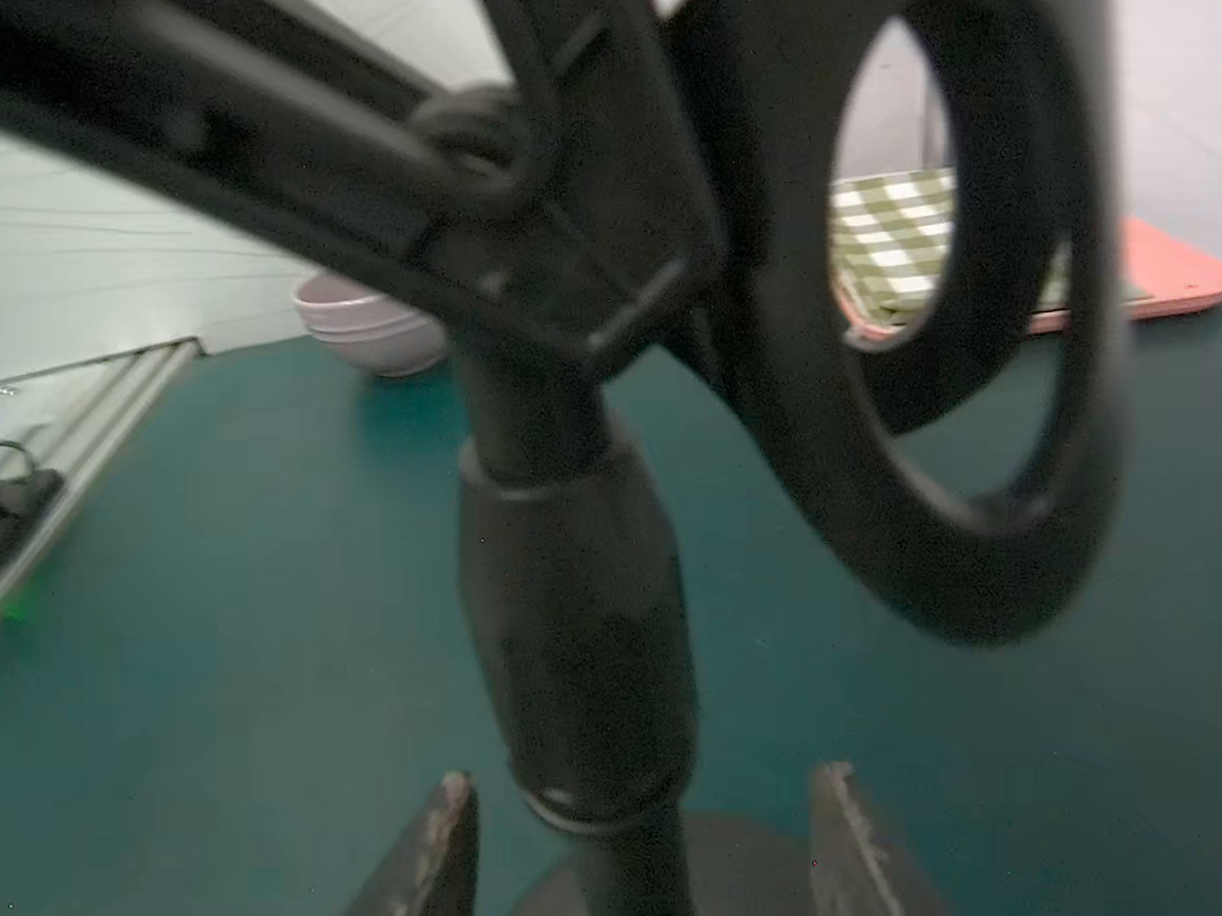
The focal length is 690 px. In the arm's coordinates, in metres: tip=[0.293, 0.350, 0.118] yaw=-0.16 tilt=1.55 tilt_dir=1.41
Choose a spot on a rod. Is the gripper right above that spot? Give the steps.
Rod: pixel (575, 605)
Where the gripper would land: (631, 814)
Gap right in the image ≈ -0.002 m
Gap up in the image ≈ -0.008 m (measured parallel to the ground, though from here the point appears above the landing spot)
Image right, in the arm's axes = (cos(yaw), sin(yaw)) = (cos(-0.16), sin(-0.16)) = (0.987, -0.159)
Image up, in the arm's axes = (-sin(yaw), cos(yaw)) = (0.159, 0.987)
Move = gap right × image right + gap up × image up = -0.002 × (0.987, -0.159) + (-0.008) × (0.159, 0.987) = (-0.003, -0.008) m
Target = tip + move = (0.293, 0.350) + (-0.003, -0.008) = (0.290, 0.342) m
Distance to move = √((-0.003)² + (-0.008)²) = 0.009 m
Lined up (within 0.02 m)? 0.009 < 0.02, so yes
